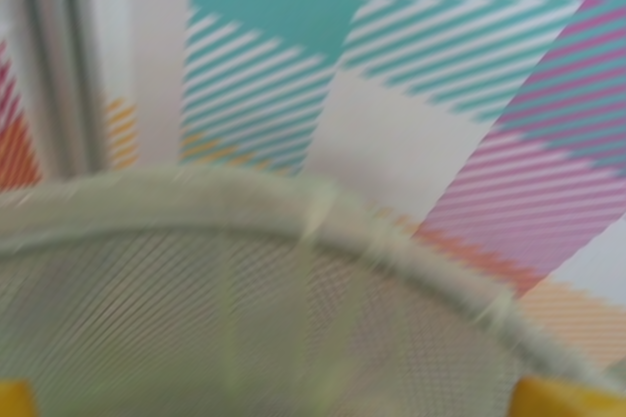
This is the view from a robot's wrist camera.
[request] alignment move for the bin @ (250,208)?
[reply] left by 0.5 cm, then up by 1.8 cm
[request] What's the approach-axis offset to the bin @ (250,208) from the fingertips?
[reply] 5.5 cm
